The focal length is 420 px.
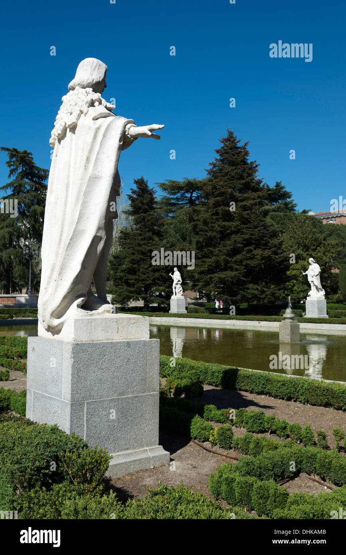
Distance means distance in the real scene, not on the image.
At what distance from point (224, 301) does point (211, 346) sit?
1631 cm

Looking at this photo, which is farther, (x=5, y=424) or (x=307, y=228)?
(x=307, y=228)

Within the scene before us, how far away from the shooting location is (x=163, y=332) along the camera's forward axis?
2059 centimetres

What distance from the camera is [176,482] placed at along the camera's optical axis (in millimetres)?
4074

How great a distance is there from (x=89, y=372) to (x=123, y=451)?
3.09 ft

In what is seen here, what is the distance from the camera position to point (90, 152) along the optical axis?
440 cm

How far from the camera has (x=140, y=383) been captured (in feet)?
14.5

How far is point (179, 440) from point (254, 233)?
26.0 metres

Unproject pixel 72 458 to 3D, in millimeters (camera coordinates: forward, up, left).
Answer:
(3295, -1411, 789)

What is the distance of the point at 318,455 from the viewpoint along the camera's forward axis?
4223 millimetres

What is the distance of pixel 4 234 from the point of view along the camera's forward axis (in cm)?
3353

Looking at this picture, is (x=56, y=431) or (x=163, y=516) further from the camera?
(x=56, y=431)

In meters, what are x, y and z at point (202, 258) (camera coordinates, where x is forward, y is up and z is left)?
(33.34, 1.50, -2.33)

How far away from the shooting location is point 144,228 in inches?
1383

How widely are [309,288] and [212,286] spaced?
782 cm

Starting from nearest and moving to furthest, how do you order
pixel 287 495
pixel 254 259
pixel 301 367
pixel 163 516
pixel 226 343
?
pixel 163 516 → pixel 287 495 → pixel 301 367 → pixel 226 343 → pixel 254 259

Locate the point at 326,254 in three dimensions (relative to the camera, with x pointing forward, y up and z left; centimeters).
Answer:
(3281, 182, -1192)

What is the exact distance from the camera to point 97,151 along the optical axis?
4.41 meters

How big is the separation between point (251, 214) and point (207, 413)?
2608cm

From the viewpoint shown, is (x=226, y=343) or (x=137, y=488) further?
(x=226, y=343)

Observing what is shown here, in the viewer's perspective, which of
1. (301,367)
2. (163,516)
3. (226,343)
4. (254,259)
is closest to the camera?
(163,516)

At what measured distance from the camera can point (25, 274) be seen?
34.8 meters
